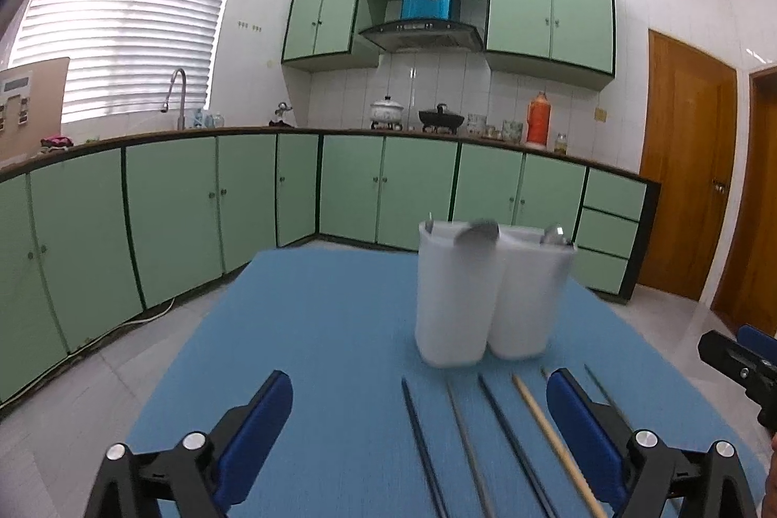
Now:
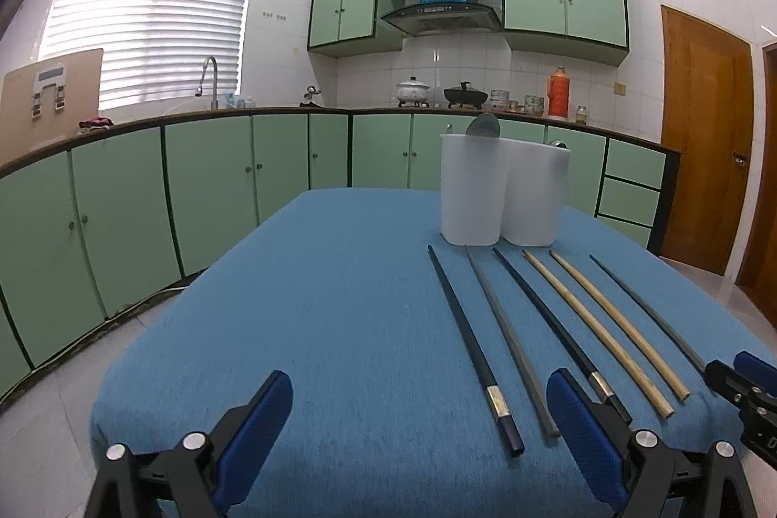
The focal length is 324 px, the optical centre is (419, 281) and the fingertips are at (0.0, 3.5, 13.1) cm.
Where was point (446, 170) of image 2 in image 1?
[426, 275]
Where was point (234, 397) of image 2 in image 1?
out of view
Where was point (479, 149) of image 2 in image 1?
[468, 259]
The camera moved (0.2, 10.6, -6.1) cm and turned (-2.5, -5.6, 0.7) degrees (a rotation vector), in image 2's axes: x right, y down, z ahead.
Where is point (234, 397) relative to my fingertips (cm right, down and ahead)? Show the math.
Match in image 1: out of view, so can't triangulate
Depth by eye ≈ 14.3 cm
Right of the camera ≈ -9.8 cm
Down from the camera ≈ 6.2 cm
From the fingertips = (right, down, depth) - fingertips = (-9.8, 6.2, 14.3) - (0.0, 3.5, 13.1) = (-9.8, 2.7, 1.2) cm
Between the fingers? no
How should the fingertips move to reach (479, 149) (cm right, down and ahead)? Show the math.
Match in image 1: (468, 259)
Lens distortion: too large to triangulate
Depth by eye ≈ 30.9 cm
Right of the camera ≈ 6.2 cm
Down from the camera ≈ -13.5 cm
From the fingertips = (right, down, depth) - fingertips = (6.2, -13.5, 30.9) - (0.0, 3.5, 13.1) = (6.2, -17.0, 17.8) cm
Between the fingers? no
